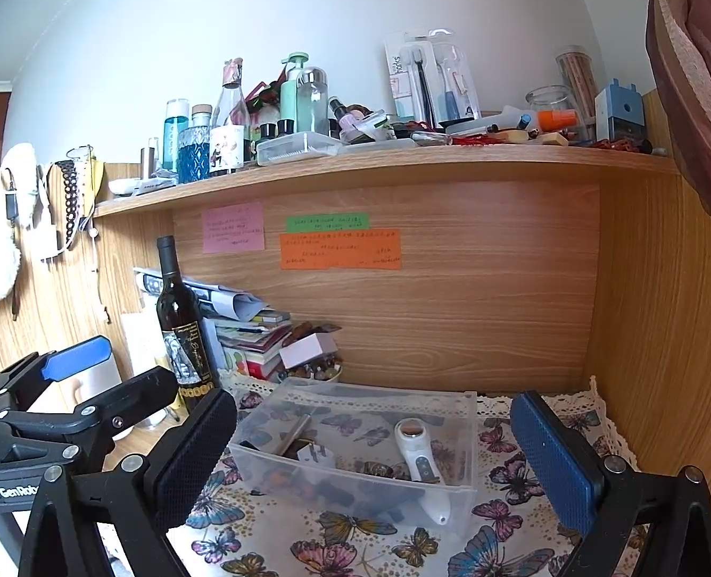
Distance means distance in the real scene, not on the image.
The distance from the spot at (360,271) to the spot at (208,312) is twenty-five centimetres.
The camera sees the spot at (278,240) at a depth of fifty-five centimetres.
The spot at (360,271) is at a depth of fifty-two centimetres.
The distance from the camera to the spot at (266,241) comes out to fifty-five centimetres.
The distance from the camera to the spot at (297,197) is fifty-two centimetres.
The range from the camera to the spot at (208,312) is forty-eight centimetres.
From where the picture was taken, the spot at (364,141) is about twenty-eight centimetres away.
